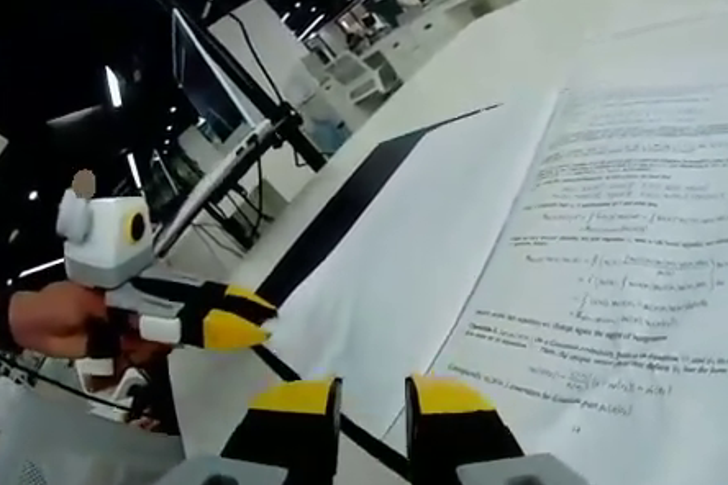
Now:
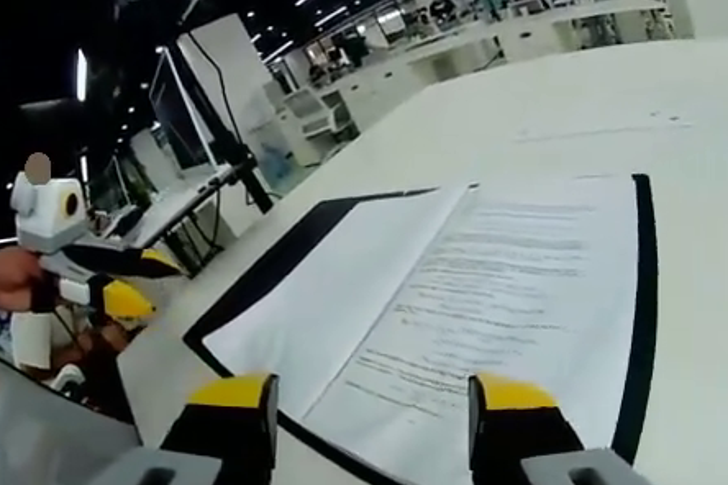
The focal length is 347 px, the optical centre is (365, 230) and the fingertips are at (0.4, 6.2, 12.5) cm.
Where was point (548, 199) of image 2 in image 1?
[668, 82]
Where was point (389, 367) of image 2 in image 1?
[520, 337]
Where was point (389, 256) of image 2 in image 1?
[482, 179]
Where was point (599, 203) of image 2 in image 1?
out of view
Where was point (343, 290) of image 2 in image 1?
[427, 232]
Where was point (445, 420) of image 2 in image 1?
[636, 419]
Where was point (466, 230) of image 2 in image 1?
[580, 128]
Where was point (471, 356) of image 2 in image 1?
[652, 300]
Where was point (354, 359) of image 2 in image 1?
[462, 329]
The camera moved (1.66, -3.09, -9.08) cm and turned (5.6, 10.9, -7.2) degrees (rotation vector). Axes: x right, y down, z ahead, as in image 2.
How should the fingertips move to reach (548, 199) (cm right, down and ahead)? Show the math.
Same point in image 1: (668, 82)
Lens distortion: too large to triangulate
Depth by eye ~ 28.8 cm
Right of the camera ~ 16.8 cm
Down from the camera ~ -2.9 cm
Offset = (right, down, depth) - fingertips = (16.8, -2.9, 28.8) - (0.4, 6.2, 12.5) = (16.4, -9.1, 16.3) cm
Between the fingers? no
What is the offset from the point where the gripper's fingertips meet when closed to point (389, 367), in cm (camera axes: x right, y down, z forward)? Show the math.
Same point in image 1: (520, 337)
Lens distortion: too large to triangulate
Depth by eye ~ 22.2 cm
Right of the camera ~ 1.6 cm
Down from the camera ~ 9.3 cm
Offset = (right, down, depth) - fingertips = (1.6, 9.3, 22.2) - (0.4, 6.2, 12.5) = (1.2, 3.1, 9.7) cm
Between the fingers? no
